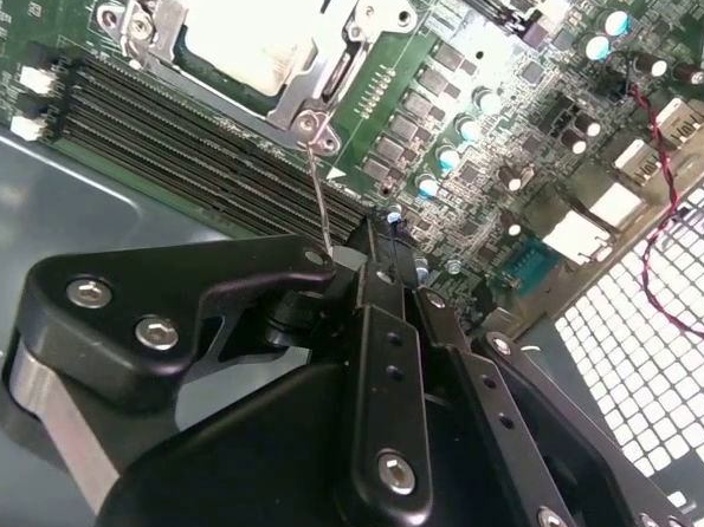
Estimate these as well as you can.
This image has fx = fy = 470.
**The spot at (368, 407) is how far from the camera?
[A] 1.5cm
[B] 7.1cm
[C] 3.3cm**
[B]

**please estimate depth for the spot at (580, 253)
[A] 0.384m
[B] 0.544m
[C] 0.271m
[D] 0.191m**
[D]

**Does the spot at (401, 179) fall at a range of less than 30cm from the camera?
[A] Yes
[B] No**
[A]

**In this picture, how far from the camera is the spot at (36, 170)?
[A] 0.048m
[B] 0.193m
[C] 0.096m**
[B]

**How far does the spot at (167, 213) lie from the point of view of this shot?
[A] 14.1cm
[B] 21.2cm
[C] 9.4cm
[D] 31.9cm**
[B]

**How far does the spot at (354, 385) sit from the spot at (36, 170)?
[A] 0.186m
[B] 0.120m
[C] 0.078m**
[A]

